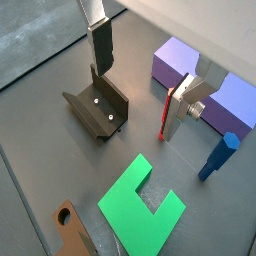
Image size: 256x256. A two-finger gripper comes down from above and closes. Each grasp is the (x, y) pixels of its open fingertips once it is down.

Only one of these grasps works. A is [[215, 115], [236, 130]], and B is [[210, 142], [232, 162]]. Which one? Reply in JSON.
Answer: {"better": "B", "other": "misses"}

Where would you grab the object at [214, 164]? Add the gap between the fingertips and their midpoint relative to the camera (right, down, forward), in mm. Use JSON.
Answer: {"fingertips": [[209, 141], [233, 167]], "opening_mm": 43, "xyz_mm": [149, 30, 241]}

